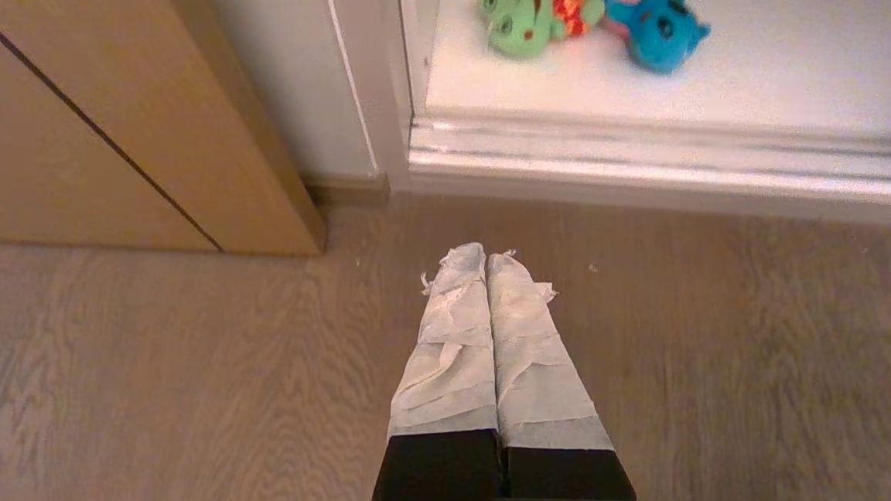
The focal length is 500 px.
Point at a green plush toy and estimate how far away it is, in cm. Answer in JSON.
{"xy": [527, 22], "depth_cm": 71.4}
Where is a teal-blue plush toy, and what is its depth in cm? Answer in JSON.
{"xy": [667, 33], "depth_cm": 69.7}
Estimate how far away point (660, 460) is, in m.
0.64
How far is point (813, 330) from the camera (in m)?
0.69
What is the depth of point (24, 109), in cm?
46.7
